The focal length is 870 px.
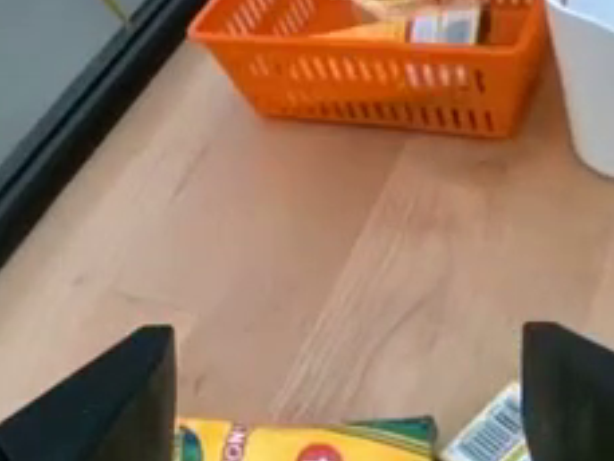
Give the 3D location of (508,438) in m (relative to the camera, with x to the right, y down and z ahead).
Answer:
(0.061, 0.063, 0.269)

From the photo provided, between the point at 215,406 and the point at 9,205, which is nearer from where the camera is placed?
the point at 215,406

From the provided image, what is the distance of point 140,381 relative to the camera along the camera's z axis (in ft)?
0.288

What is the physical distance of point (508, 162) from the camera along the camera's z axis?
14.25 inches

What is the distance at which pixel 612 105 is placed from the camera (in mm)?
312

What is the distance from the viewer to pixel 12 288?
0.386 metres

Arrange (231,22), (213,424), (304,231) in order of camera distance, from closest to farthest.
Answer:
(213,424)
(304,231)
(231,22)

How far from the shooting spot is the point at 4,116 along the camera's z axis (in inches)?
80.67

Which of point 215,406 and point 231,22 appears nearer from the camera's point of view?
point 215,406

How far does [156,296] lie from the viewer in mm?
360

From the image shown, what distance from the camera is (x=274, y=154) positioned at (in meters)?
0.402

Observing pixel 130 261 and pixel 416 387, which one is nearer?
pixel 416 387

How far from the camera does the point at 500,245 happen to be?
1.097ft

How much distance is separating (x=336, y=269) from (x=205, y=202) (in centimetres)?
7.9

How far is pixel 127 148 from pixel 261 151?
75 millimetres

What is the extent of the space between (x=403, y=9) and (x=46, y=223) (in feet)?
0.648

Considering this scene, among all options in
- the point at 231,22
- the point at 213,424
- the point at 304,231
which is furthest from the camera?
the point at 231,22

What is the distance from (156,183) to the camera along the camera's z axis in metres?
0.409

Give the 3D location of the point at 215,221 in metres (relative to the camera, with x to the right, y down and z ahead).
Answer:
(-0.041, -0.004, 0.381)

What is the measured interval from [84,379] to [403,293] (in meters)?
0.249

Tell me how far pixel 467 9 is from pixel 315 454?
0.766 ft

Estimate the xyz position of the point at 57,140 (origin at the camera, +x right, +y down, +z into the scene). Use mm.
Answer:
(-125, -45, 426)

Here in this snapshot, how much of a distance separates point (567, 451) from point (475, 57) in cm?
25.3
